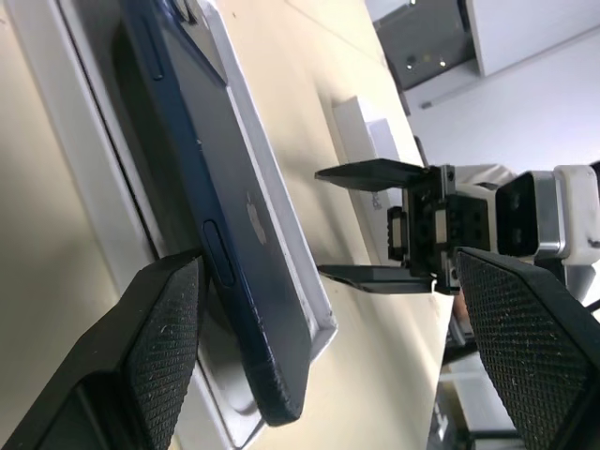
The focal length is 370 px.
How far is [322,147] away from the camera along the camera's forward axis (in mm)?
316

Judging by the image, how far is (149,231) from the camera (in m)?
0.108

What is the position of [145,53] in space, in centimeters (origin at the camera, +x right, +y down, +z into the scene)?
(-4.0, -4.4, 9.3)

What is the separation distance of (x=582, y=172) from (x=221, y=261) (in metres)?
0.175

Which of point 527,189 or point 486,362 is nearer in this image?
point 486,362

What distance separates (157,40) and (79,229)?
0.185 ft

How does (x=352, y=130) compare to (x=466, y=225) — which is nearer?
(x=466, y=225)

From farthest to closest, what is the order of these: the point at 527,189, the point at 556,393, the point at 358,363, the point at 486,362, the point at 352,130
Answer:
1. the point at 352,130
2. the point at 358,363
3. the point at 527,189
4. the point at 486,362
5. the point at 556,393

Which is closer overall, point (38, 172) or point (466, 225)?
point (38, 172)

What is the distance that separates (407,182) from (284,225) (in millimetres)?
93

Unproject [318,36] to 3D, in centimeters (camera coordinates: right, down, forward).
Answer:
(1.8, -21.1, 40.5)

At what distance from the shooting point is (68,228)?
10.2 cm

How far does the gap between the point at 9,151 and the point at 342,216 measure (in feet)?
0.789

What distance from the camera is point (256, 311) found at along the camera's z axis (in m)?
0.097

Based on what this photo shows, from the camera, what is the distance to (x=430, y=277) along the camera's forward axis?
227mm

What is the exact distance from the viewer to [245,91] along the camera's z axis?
0.650 ft

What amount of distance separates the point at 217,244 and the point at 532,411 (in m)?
0.076

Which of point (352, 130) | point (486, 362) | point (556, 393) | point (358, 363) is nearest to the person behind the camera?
point (556, 393)

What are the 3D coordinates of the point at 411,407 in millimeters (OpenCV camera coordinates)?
(93, 154, 312)

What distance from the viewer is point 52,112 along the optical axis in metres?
0.107

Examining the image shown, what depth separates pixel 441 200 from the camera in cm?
23.0

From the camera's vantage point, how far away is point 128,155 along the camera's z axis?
107 mm
